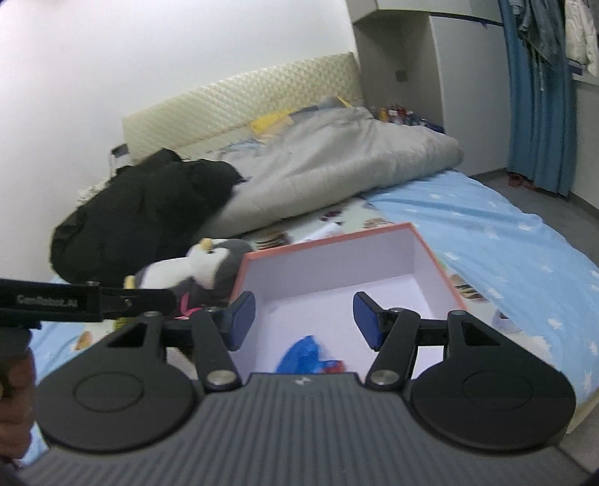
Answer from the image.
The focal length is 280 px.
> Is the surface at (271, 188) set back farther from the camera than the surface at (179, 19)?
no
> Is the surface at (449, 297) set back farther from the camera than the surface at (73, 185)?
no
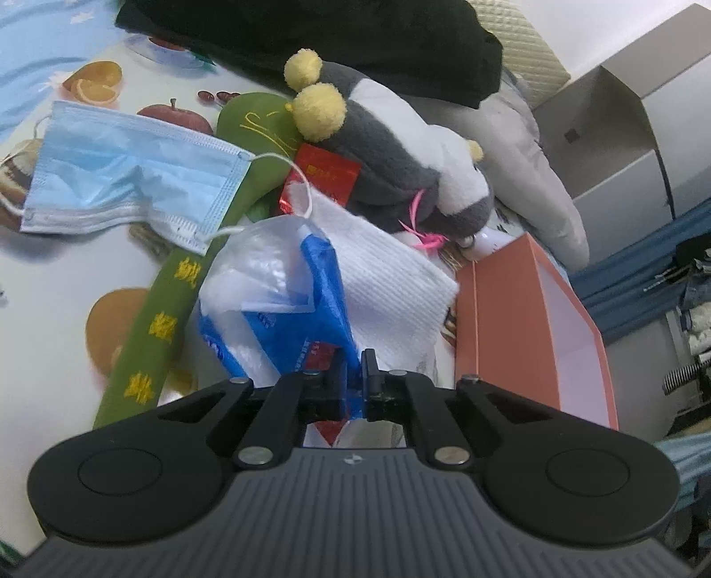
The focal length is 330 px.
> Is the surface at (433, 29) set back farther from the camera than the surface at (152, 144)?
yes
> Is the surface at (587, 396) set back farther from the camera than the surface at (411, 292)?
yes
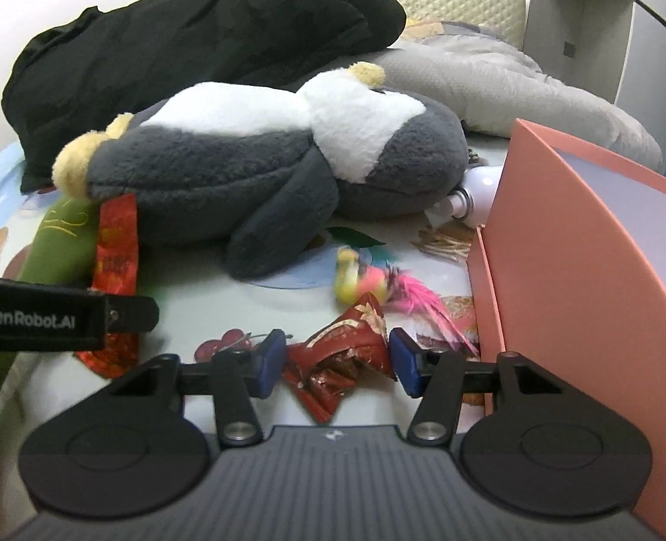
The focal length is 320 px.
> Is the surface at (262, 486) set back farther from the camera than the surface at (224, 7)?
no
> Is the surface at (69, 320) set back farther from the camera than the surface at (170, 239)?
no
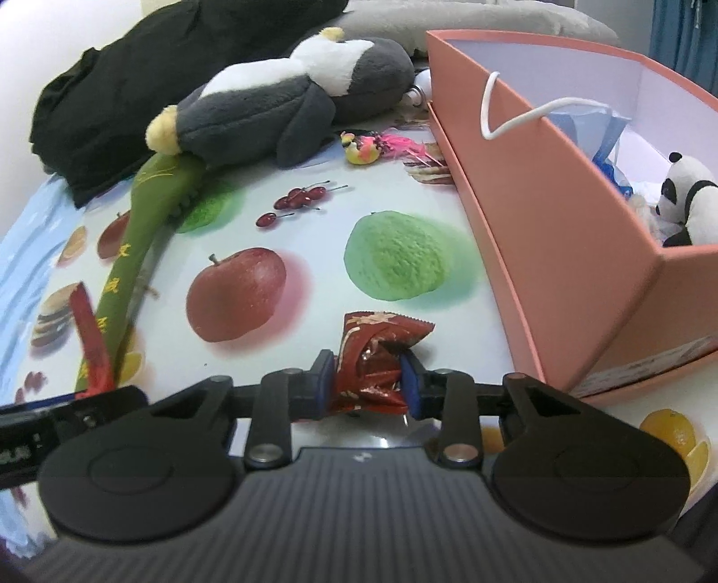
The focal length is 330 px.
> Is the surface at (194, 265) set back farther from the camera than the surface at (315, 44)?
no
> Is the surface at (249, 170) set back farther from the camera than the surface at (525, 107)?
yes
